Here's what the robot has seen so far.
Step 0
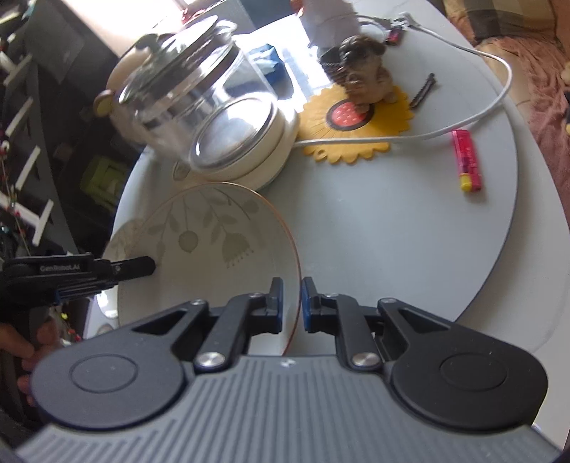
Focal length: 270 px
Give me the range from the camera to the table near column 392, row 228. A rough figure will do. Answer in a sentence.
The table near column 392, row 228 appears at a camera distance of 10 inches.
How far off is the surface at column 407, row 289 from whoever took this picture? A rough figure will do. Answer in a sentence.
The range from the camera to the surface at column 407, row 289 is 9 inches.
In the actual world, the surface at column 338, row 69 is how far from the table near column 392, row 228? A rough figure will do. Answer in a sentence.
A straight line from the surface at column 338, row 69 to the table near column 392, row 228 would be 9 inches long.
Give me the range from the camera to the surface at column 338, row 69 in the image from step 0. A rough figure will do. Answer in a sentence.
Looking through the camera, the surface at column 338, row 69 in the image from step 0 is about 13 inches away.
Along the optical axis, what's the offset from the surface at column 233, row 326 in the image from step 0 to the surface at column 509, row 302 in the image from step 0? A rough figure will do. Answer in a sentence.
How much farther the surface at column 509, row 302 in the image from step 0 is than the surface at column 233, row 326 in the image from step 0 from the camera: 4 inches.
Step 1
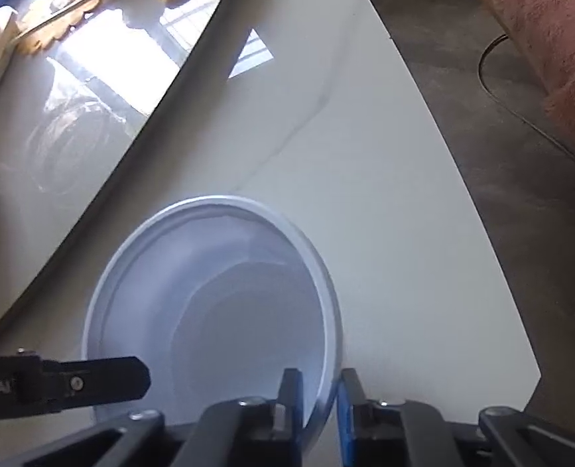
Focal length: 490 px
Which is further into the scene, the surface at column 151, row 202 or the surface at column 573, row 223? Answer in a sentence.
Comparing how far the surface at column 151, row 202 and the surface at column 573, row 223 are from the camera, the farther is the surface at column 573, row 223.
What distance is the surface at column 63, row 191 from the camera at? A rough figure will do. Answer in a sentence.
From the viewpoint of this photo, the surface at column 63, row 191 is 13 inches away.
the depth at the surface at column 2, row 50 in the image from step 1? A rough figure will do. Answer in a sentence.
The estimated depth of the surface at column 2, row 50 in the image from step 1 from the camera is 17 inches.
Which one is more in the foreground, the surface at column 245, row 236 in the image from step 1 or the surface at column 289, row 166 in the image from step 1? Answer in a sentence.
Between the surface at column 289, row 166 in the image from step 1 and the surface at column 245, row 236 in the image from step 1, the nearer to the camera turns out to be the surface at column 245, row 236 in the image from step 1.
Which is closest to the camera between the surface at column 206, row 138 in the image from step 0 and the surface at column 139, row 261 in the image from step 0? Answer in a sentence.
Comparing the surface at column 206, row 138 in the image from step 0 with the surface at column 139, row 261 in the image from step 0, the nearer to the camera is the surface at column 139, row 261 in the image from step 0.
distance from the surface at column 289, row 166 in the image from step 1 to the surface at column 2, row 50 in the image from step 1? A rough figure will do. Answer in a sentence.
From the surface at column 289, row 166 in the image from step 1 to the surface at column 2, row 50 in the image from step 1 it is 15 inches.
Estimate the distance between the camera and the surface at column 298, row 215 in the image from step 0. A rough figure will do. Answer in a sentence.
Along the camera's viewing axis, the surface at column 298, row 215 in the image from step 0 is 13 inches out.
